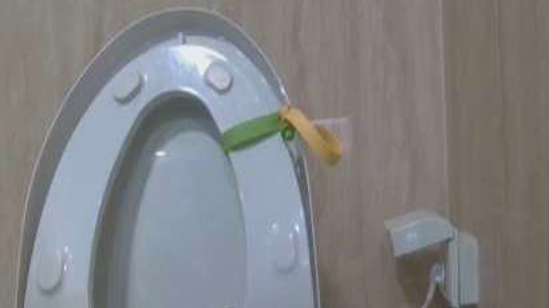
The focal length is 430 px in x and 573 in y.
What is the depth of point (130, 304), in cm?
60.3
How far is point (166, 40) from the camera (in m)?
0.65
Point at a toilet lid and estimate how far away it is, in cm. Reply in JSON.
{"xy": [154, 232], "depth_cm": 62.2}
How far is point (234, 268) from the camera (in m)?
0.62
